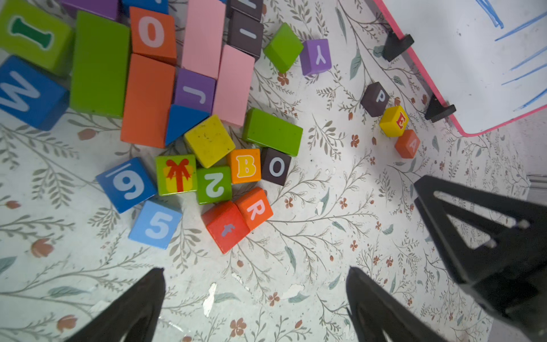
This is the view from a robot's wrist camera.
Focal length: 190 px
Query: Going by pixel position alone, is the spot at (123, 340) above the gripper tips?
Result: No.
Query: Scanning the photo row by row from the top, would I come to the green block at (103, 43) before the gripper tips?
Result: Yes.
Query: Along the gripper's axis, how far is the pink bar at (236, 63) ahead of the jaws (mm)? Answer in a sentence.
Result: The gripper's remaining advance to be level with the pink bar at (236, 63) is 130 mm.
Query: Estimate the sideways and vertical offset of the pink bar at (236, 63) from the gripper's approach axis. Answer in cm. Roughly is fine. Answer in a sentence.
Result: The sideways and vertical offset from the gripper's axis to the pink bar at (236, 63) is 2 cm to the left and 9 cm up.
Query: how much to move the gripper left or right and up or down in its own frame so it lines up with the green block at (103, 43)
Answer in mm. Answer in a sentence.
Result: To line the gripper up with the green block at (103, 43) in its own frame, it should move 105 mm to the left and 101 mm up.
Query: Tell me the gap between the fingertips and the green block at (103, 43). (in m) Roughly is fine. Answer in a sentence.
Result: The green block at (103, 43) lies roughly 0.17 m from the fingertips.
